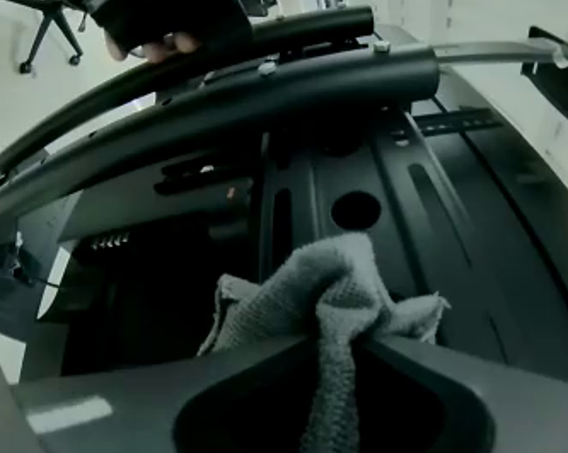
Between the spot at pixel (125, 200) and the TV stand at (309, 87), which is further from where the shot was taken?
That's the spot at pixel (125, 200).

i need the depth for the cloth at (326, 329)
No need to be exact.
It's about 10 cm away.

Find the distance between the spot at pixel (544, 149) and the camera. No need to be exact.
I'd say 114 cm.

